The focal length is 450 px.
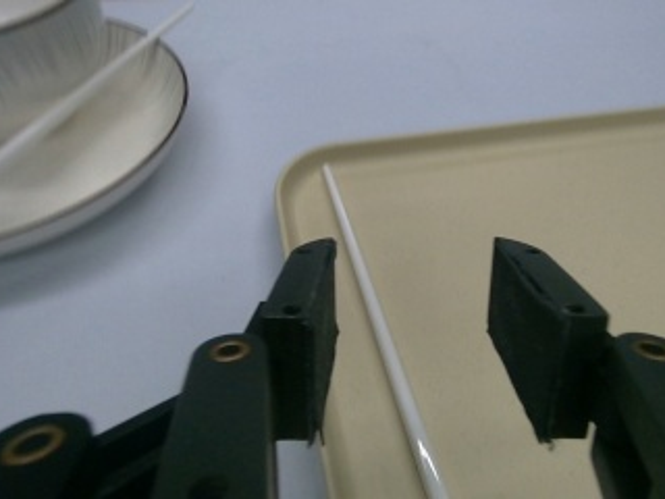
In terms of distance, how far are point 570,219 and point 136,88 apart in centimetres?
24.8

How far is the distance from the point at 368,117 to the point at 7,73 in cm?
17.2

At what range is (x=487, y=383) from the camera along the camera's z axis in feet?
0.548

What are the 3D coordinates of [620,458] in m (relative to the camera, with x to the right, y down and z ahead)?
(0.042, 0.031, 0.062)

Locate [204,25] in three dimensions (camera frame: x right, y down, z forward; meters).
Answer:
(-0.092, -0.163, 0.335)

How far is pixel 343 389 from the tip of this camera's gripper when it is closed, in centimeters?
7.1

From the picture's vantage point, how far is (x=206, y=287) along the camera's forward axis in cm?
19.6

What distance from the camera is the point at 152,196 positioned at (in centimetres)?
22.8

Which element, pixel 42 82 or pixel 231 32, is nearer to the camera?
pixel 42 82

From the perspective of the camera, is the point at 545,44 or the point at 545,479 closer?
the point at 545,479

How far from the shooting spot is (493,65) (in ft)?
1.023

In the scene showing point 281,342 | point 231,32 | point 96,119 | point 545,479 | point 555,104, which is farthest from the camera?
point 231,32

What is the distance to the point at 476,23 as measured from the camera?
349mm

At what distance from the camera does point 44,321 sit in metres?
0.186

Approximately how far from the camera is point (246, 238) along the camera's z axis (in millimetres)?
213

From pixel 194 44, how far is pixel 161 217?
16.1cm

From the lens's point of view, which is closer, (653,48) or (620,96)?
(620,96)

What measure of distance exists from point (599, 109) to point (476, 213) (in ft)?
0.460

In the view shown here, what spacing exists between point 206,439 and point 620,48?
1.338 ft

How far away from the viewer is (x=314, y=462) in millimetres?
152

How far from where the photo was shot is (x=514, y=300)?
0.276 ft

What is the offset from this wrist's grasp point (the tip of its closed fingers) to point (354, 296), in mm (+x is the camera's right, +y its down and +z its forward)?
(-9, 12, 79)

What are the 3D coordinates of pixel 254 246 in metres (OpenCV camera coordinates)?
(-0.035, -0.001, 0.210)

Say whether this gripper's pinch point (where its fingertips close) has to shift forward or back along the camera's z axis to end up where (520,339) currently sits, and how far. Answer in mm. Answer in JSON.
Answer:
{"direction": "back", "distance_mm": 30}

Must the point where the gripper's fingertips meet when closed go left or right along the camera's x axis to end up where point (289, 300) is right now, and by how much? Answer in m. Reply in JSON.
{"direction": "left", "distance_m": 0.026}

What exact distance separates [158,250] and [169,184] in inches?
1.68

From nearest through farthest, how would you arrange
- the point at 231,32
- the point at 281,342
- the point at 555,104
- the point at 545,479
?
the point at 281,342 < the point at 545,479 < the point at 555,104 < the point at 231,32
